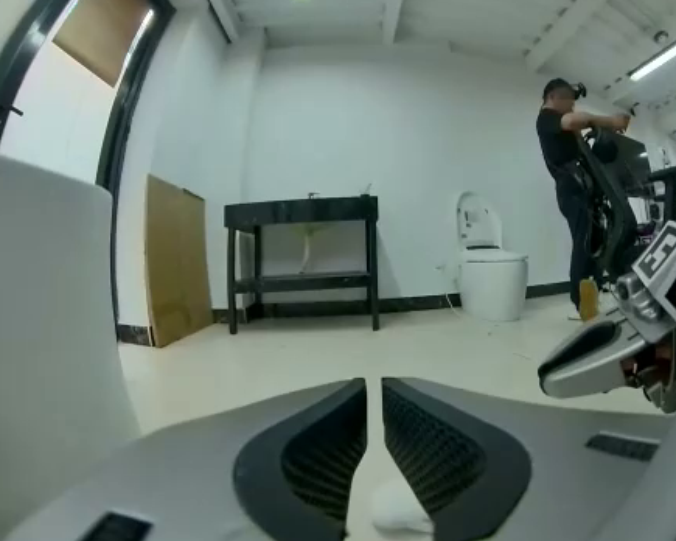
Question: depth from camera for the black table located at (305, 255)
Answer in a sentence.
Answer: I'd estimate 175 cm.

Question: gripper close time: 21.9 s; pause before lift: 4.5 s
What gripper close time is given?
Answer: The gripper close time is 21.9 s.

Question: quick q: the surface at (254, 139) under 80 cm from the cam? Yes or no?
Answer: No.

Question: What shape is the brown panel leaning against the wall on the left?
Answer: It is a flat rectangle.

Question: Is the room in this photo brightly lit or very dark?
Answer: The room is brightly lit.

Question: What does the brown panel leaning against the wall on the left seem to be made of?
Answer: It seems to be made of cardboard or a wood-like board.

